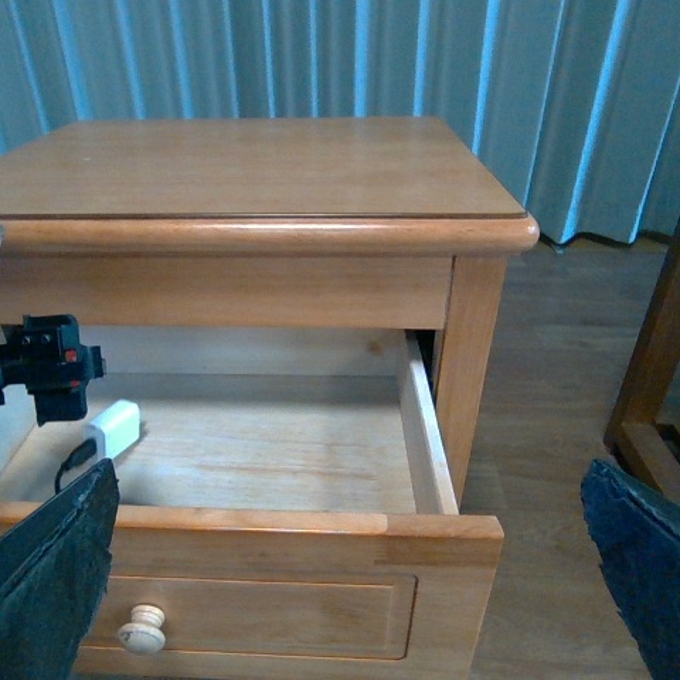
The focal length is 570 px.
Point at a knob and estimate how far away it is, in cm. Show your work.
Position in the image: (140, 636)
Opposite edges: (119, 629), (159, 629)
Size in pixels = 159 - 119 = 40 px
Physical size ≈ 2.1 cm
Distance = focal length × physical size / size in pixels = 570 × 2.1 / 40 = 29.9 cm
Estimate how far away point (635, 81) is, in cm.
146.4
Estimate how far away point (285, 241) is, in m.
0.383
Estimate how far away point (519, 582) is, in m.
0.705
